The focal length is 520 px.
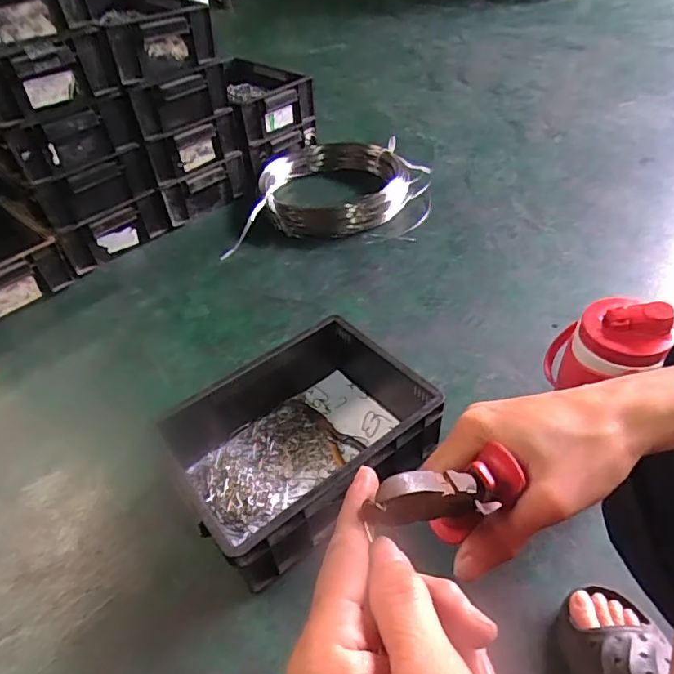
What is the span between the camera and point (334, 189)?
143.6cm

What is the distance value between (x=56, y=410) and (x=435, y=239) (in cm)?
82.6

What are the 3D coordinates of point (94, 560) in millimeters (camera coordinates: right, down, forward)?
(-326, 301, 706)

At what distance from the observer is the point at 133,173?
1.192 meters

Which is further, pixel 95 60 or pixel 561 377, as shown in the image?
pixel 95 60

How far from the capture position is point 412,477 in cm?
20.6

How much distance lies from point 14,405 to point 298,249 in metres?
0.642

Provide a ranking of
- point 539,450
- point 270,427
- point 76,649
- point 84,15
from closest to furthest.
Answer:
point 539,450, point 76,649, point 270,427, point 84,15

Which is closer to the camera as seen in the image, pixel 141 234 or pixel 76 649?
pixel 76 649

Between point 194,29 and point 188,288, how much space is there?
55.5cm

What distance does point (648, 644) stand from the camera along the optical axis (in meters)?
0.506

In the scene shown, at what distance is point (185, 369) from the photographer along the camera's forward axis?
38.15 inches

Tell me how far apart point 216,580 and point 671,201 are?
1242mm

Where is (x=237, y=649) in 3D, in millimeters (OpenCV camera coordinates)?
(-114, 360, 600)

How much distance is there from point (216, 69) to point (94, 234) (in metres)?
0.470

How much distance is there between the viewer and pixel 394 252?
1.161m

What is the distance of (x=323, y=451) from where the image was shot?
78.0 centimetres

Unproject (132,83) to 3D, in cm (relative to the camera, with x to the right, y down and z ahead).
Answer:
(-42.4, -52.7, 109.5)

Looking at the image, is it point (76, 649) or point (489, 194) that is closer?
point (76, 649)

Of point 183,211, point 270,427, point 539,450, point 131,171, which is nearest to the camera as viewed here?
point 539,450

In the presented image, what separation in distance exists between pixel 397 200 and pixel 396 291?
0.986 feet

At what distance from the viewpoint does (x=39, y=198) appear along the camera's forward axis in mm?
1064

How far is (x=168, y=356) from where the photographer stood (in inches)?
39.04
